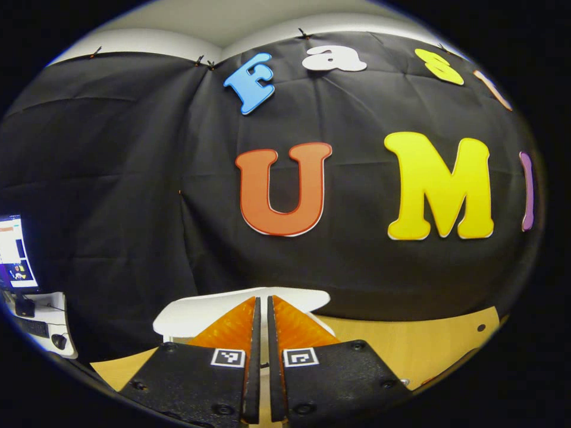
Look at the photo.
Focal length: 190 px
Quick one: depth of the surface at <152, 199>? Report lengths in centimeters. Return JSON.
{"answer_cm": 59.9}
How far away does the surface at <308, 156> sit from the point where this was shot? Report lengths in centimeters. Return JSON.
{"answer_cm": 50.0}
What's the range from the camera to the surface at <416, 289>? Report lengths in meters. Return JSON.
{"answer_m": 0.374}
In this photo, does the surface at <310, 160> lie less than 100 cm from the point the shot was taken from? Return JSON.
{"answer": true}
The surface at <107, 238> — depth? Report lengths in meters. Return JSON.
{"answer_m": 0.472}
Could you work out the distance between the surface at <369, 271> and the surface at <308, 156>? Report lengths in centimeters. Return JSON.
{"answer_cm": 38.3}
